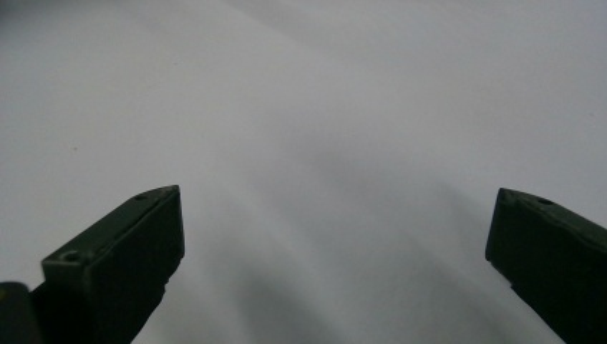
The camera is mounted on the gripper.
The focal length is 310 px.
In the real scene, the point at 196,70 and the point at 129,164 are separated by 2.7 inches, point to point.
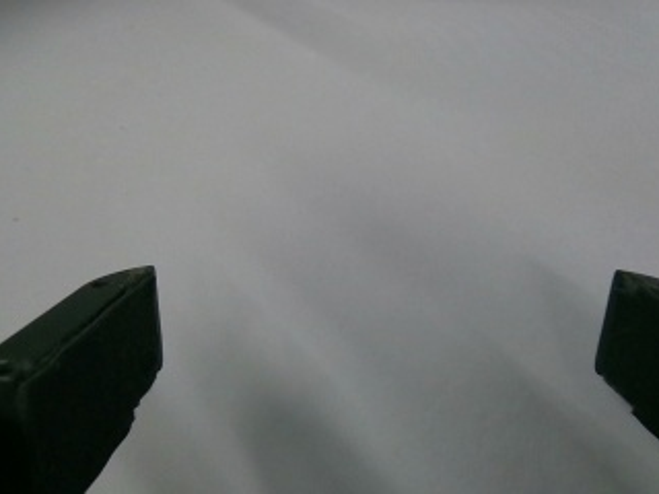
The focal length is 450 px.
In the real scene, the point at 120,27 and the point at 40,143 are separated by 3.1 inches, point to point.
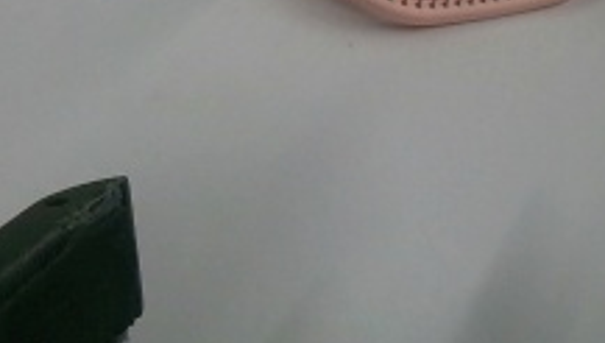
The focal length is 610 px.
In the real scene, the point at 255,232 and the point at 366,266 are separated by 1.1 inches, point to point.
